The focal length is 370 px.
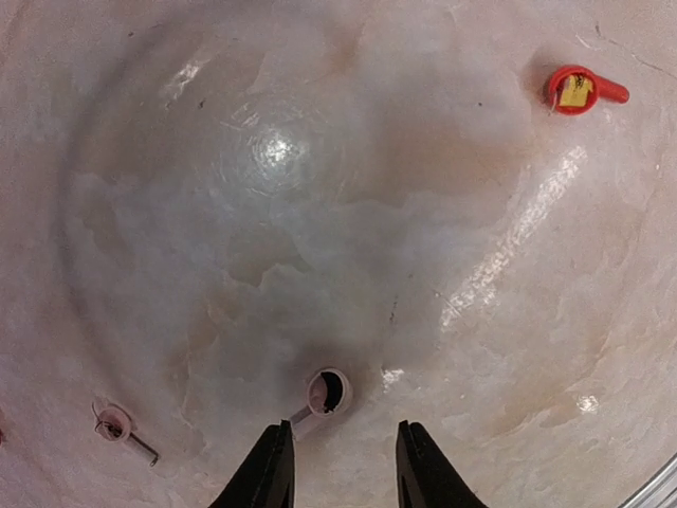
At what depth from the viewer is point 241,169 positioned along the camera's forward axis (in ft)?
0.326

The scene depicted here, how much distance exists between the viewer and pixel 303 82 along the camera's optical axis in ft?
0.304

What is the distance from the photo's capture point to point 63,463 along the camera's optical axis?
0.143m

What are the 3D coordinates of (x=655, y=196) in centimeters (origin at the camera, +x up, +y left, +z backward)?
(2.0, -10.7, -9.4)

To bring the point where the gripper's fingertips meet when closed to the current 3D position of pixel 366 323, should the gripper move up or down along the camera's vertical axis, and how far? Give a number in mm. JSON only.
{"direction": "up", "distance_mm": 30}

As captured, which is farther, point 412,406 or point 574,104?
point 412,406

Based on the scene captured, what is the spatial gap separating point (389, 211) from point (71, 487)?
0.761ft

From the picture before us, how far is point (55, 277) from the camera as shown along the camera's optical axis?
11.2 cm

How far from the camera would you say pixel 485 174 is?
97mm

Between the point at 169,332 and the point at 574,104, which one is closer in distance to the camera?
the point at 574,104

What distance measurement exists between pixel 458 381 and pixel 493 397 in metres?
0.016

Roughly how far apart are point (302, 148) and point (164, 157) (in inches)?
1.63

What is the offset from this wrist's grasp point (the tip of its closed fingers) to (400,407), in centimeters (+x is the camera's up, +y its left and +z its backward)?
(-0.1, -1.9, -2.3)

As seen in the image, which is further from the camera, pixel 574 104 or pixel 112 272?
pixel 112 272

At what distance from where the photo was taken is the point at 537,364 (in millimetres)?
112

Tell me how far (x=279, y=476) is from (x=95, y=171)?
0.345ft

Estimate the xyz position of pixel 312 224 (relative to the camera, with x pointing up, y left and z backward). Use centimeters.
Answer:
(0.8, 0.7, -10.3)

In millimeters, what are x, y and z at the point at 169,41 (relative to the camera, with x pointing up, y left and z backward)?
(63, 50, -90)

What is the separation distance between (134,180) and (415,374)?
0.107 m

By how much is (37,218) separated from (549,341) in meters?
0.187

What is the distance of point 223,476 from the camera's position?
0.433 feet

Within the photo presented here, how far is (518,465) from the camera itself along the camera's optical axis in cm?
12.5

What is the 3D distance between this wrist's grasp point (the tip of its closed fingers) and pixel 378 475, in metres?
0.050

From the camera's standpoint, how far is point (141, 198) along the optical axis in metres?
0.103

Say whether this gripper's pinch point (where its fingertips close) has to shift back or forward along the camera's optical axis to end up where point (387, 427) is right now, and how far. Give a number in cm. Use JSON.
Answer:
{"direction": "forward", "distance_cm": 2.6}
